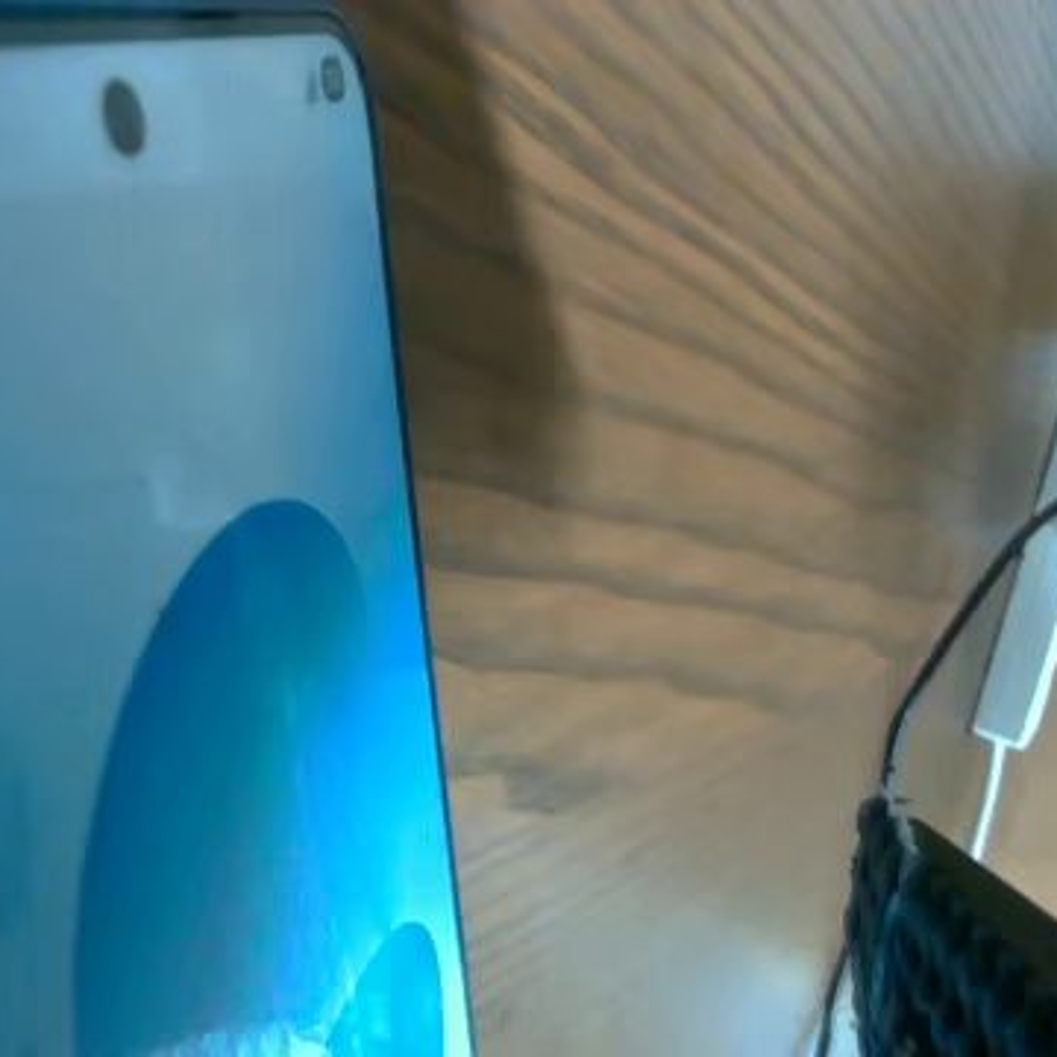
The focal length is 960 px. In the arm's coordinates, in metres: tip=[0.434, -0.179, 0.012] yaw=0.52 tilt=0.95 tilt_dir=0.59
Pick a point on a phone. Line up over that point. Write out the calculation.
Phone: pixel (30, 767)
Where the gripper would land: (393, 784)
Error right in the picture ≈ -0.035 m
Error up in the picture ≈ 0.023 m
Picture right, in the arm's axes = (cos(yaw), sin(yaw)) = (cos(0.52), sin(0.52)) = (0.868, 0.497)
Picture up, in the arm's axes = (-sin(yaw), cos(yaw)) = (-0.497, 0.868)
Move = error right × picture right + error up × picture up = -0.035 × (0.868, 0.497) + 0.023 × (-0.497, 0.868) = (-0.042, 0.003) m
Goal = tip + move = (0.434, -0.179) + (-0.042, 0.003) = (0.392, -0.176) m
Distance to move = √((-0.042)² + 0.003²) = 0.042 m
Lined up to begin with (within 0.02 m)? 0.042 ≥ 0.02, so no
